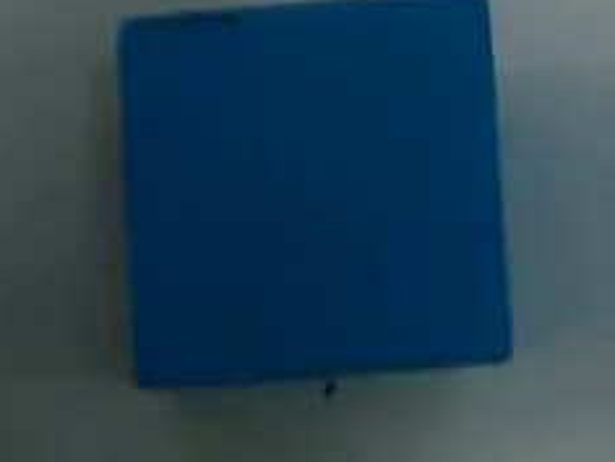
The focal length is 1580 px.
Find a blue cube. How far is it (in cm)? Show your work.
Location: (311, 147)
Edge pixels: (299, 5), (326, 377)
Size in pixels = sqrt((326 - 299)^2 + (377 - 5)^2) = 373 px
True size ≈ 5.0 cm
Distance from the camera = focal length * true size / size in pixels = 1580 * 5.0 / 373 = 21.2 cm
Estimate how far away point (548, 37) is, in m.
0.261
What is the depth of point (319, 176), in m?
0.211
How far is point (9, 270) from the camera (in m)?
0.264
